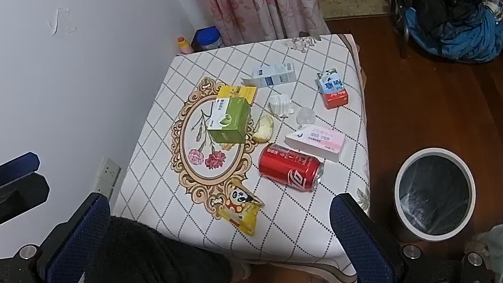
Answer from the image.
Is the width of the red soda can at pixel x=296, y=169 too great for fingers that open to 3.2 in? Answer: no
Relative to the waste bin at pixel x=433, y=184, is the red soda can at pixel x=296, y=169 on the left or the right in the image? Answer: left
